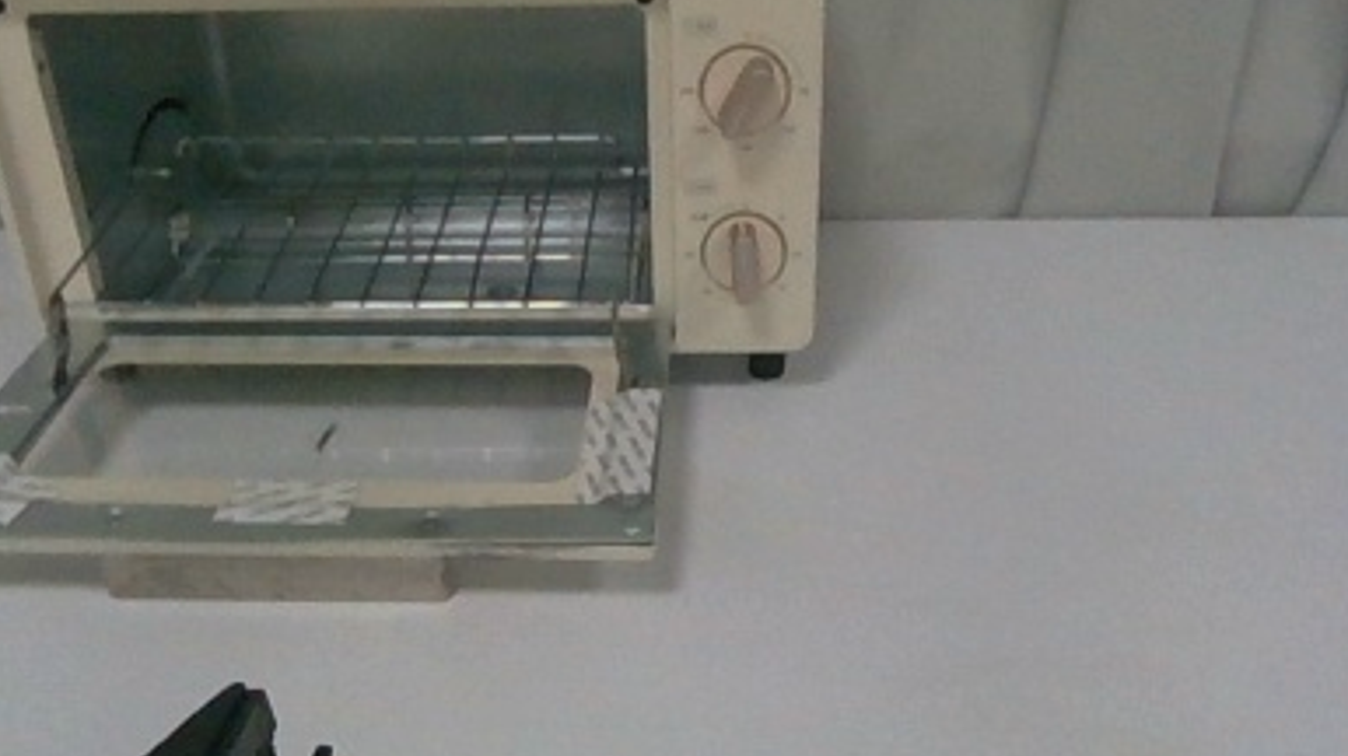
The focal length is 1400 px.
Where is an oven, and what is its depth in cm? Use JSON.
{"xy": [383, 173], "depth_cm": 77.9}
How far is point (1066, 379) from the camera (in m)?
0.690
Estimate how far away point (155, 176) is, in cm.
71.3
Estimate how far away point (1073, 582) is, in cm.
53.7
